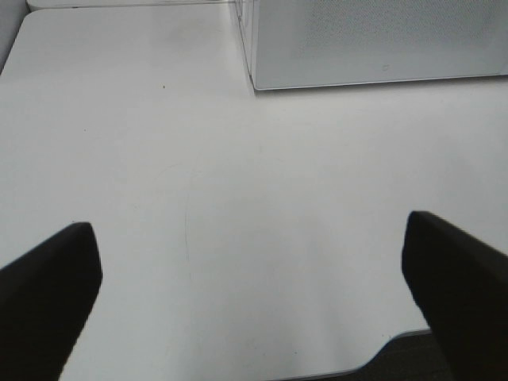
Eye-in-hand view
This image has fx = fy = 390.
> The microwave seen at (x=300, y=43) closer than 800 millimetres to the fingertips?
Yes
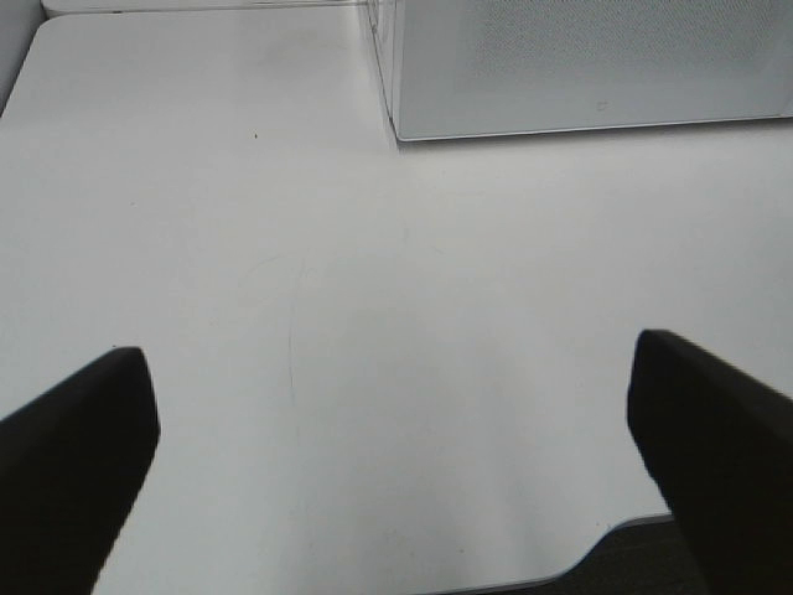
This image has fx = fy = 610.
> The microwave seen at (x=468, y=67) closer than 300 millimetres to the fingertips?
No
